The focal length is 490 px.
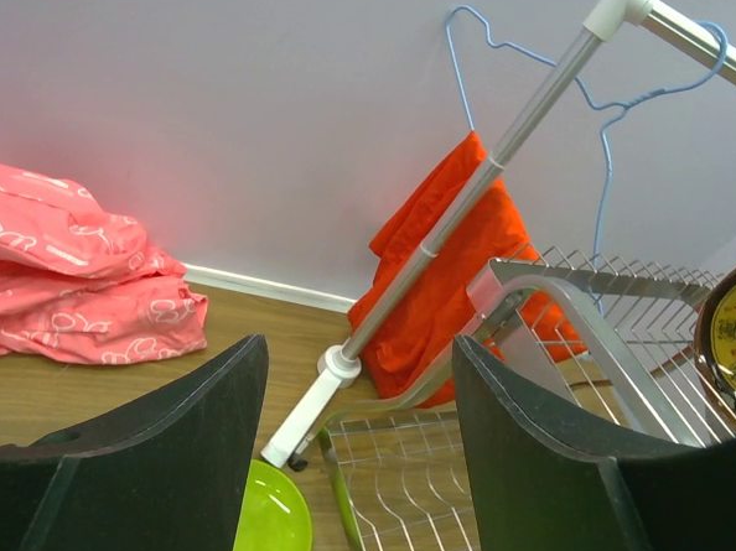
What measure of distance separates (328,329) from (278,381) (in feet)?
0.45

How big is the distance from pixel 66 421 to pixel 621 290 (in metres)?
0.58

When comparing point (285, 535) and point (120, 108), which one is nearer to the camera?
point (285, 535)

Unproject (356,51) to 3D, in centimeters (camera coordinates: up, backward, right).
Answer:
(25.5, -55.6, -1.3)

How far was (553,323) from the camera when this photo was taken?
49.2 cm

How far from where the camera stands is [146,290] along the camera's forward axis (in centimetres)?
57.6

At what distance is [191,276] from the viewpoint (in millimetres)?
717

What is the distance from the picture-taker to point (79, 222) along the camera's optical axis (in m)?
0.53

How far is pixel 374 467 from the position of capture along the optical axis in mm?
620

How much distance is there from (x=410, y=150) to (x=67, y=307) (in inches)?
17.87

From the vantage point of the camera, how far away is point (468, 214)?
539 mm

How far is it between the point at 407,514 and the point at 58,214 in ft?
1.72

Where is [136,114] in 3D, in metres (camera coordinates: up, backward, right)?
(0.187, -0.571, -0.269)

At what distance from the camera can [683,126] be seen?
2.252 feet

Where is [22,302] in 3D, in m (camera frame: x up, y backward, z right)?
(-0.028, -0.507, -0.359)

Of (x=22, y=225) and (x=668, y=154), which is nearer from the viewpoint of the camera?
(x=22, y=225)

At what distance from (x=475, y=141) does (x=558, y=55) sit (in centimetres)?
17.1

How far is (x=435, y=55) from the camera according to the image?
0.57 meters

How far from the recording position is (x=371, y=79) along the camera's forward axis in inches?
22.87

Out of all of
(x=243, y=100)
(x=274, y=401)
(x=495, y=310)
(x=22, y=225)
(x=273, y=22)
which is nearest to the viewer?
(x=495, y=310)

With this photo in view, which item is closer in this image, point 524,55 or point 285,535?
point 285,535

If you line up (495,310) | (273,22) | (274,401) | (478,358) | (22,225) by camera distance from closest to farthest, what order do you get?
1. (478,358)
2. (495,310)
3. (22,225)
4. (273,22)
5. (274,401)

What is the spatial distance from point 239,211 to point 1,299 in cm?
29.1
